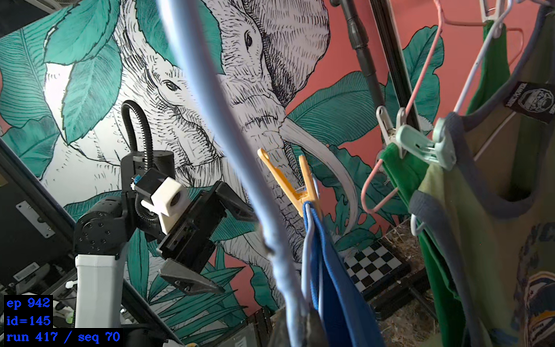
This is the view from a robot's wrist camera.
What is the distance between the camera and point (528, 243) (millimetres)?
312

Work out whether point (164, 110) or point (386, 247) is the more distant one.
point (386, 247)

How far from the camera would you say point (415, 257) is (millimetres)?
759

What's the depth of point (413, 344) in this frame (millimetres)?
580

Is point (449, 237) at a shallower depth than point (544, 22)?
Yes.

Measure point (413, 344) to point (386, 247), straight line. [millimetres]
279

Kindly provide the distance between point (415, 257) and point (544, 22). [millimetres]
655

